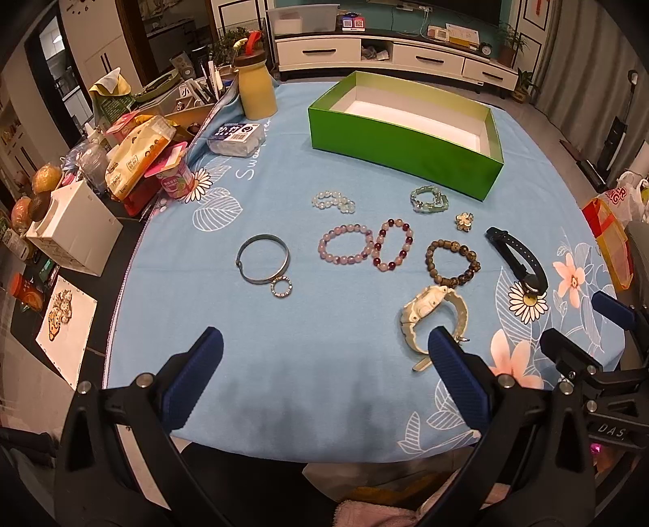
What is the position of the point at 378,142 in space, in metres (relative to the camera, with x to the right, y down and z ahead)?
(0.073, -0.154, 0.304)

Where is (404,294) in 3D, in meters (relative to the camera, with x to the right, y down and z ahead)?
(0.080, 0.038, 0.239)

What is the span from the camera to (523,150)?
0.376 m

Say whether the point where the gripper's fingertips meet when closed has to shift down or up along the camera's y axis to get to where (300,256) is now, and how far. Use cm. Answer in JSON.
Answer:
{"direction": "up", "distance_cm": 3.5}

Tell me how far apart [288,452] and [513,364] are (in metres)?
0.241

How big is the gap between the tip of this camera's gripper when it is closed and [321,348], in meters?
0.100

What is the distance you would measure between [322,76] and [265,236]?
184.2 centimetres

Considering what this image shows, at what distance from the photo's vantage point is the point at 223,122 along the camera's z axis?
0.374 metres

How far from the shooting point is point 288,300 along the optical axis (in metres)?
0.242

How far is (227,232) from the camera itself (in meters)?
0.289

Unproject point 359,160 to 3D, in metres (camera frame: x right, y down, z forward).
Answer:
(0.052, -0.141, 0.344)

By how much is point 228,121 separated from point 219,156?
0.272ft

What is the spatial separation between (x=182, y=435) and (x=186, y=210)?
29.0cm

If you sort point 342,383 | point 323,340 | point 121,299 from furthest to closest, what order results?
1. point 121,299
2. point 323,340
3. point 342,383

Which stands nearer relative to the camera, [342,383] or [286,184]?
[342,383]

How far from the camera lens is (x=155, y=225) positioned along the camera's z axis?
303mm

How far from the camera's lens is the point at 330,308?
0.776 ft

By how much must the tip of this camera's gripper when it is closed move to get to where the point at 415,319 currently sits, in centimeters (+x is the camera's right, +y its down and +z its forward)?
(7.7, 1.8, 6.6)

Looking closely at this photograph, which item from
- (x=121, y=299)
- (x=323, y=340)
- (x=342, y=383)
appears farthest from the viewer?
(x=121, y=299)

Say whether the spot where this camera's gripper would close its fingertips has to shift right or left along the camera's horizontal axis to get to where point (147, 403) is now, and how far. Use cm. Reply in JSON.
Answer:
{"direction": "left", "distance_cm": 5.4}

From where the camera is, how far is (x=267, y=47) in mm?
1346

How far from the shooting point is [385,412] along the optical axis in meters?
0.184

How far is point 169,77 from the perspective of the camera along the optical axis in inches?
15.00

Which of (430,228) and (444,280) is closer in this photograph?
(444,280)

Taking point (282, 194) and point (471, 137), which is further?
point (471, 137)

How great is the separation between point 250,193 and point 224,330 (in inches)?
7.26

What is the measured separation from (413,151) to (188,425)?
412 mm
